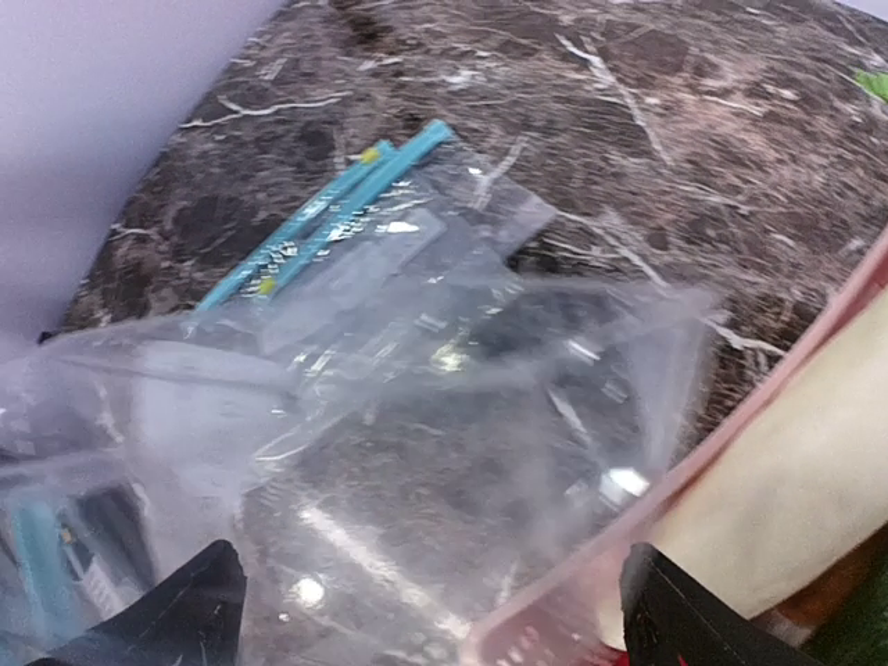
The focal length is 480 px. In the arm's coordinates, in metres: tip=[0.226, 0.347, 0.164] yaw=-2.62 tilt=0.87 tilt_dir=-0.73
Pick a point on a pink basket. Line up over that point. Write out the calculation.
Pink basket: pixel (544, 627)
Going straight down, the gripper lands at: (536, 534)
Gap right in the picture ~ 0.007 m
Gap up in the picture ~ -0.044 m
Picture right, in the arm's axes = (cos(yaw), sin(yaw)) = (cos(-2.62), sin(-2.62)) = (-0.867, -0.498)
Picture up, in the arm's axes = (-sin(yaw), cos(yaw)) = (0.498, -0.867)
Move = gap right * picture right + gap up * picture up = 0.007 * (-0.867, -0.498) + (-0.044) * (0.498, -0.867) = (-0.028, 0.035) m
Goal = tip + move = (0.226, 0.347) + (-0.028, 0.035) = (0.198, 0.382) m
Distance to move = sqrt((-0.028)**2 + 0.035**2) = 0.045 m
Lined up before the move (within 0.02 m)? 0.045 >= 0.02, so no
